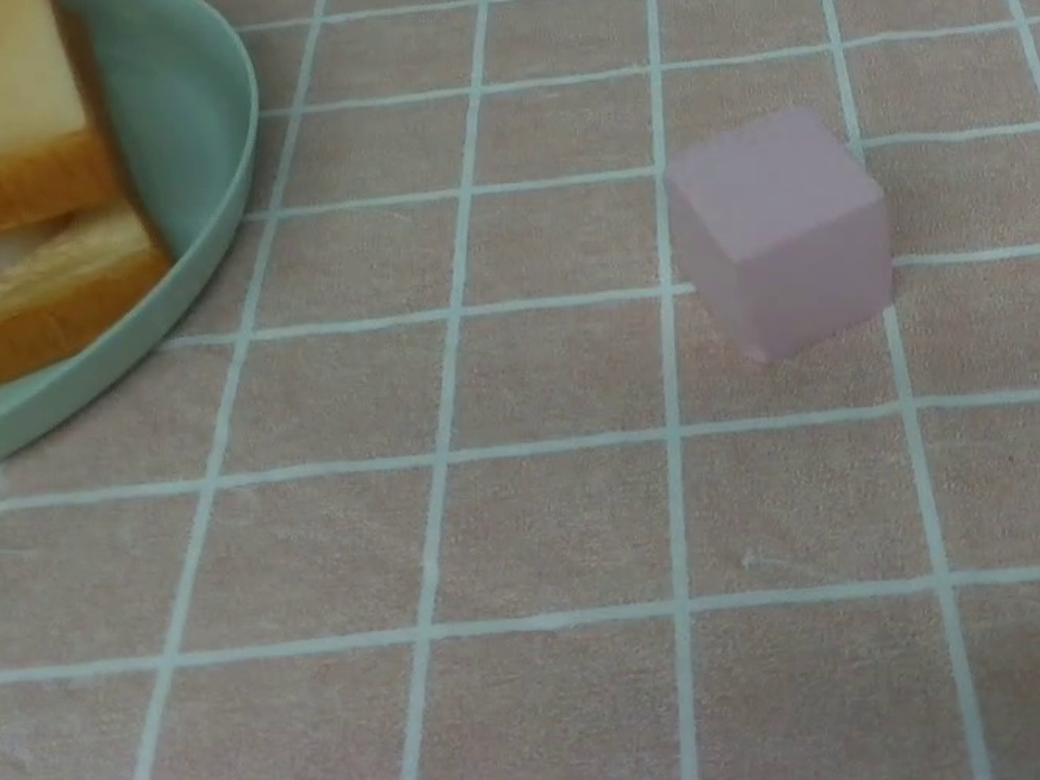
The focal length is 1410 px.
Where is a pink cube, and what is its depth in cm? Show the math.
Pixel: (782, 229)
Opposite edges: (734, 129), (831, 334)
Apparent size = sqrt((831 - 734)^2 + (334 - 129)^2) = 227 px
True size ≈ 4.7 cm
Distance = focal length * true size / apparent size = 1410 * 4.7 / 227 = 29.2 cm
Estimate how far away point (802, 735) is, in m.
0.237
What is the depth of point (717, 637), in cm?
25.1
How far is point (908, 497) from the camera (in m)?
0.266
